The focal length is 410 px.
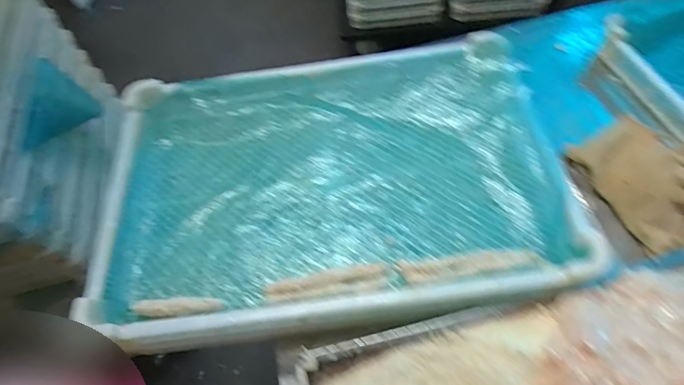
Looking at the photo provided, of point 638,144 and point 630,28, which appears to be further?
point 630,28

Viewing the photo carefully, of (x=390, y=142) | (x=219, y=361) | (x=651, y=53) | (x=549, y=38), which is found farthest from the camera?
(x=219, y=361)

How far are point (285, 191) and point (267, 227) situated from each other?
56mm

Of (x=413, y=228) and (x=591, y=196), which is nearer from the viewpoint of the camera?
(x=413, y=228)

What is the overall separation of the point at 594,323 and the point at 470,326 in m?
0.121

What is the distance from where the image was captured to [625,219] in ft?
1.868

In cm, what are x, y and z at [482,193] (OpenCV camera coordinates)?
(18.7, 0.1, 54.7)

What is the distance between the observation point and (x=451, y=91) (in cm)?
62.6

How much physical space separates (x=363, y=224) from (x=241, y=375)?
1010 mm

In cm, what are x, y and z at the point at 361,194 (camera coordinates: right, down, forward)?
(2.6, 0.3, 56.3)

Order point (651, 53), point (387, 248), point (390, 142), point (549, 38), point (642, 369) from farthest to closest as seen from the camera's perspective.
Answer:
point (549, 38), point (651, 53), point (390, 142), point (387, 248), point (642, 369)

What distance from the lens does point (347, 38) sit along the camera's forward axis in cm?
194.8

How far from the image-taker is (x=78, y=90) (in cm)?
100.0

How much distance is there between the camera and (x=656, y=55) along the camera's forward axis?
0.702 meters

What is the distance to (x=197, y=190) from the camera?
2.009ft

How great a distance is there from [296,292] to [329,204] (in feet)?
0.422

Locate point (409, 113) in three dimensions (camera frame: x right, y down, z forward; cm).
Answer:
(10.6, -12.4, 64.0)

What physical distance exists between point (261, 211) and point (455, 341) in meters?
0.298

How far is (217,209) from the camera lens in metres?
0.576

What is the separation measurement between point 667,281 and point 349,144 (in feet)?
1.350

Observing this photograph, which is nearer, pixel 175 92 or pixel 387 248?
pixel 387 248

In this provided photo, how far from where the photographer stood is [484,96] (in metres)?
0.604

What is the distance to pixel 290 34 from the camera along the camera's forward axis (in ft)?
6.337
